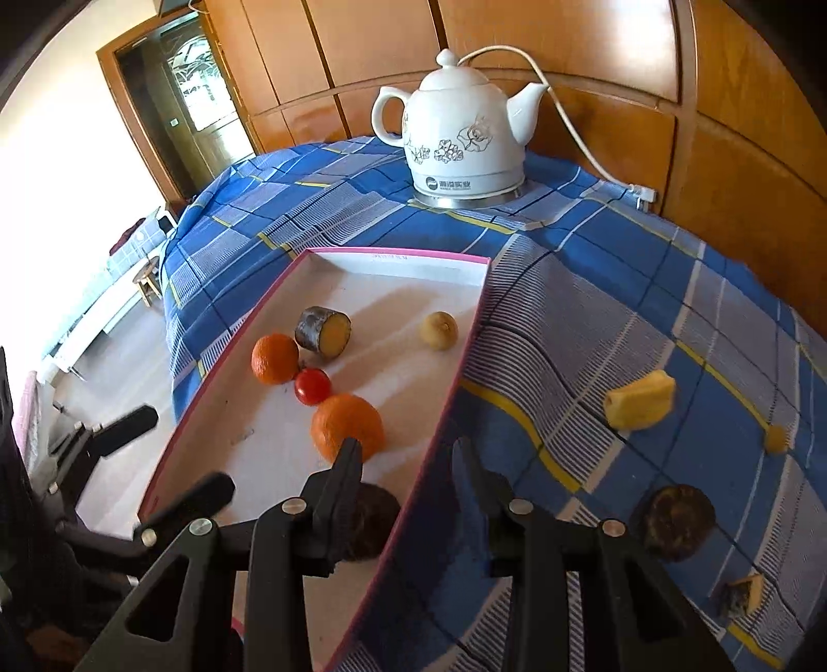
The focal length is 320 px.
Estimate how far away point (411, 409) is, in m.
0.203
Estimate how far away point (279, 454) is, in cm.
20.3
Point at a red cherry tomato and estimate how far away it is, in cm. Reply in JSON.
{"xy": [311, 386], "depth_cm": 20.4}
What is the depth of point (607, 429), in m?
0.172
